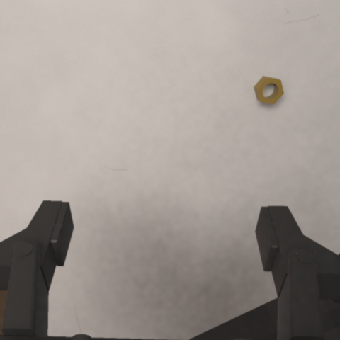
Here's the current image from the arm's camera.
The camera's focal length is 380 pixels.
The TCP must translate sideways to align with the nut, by 5.7 cm right.
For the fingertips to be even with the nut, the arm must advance 9.2 cm.
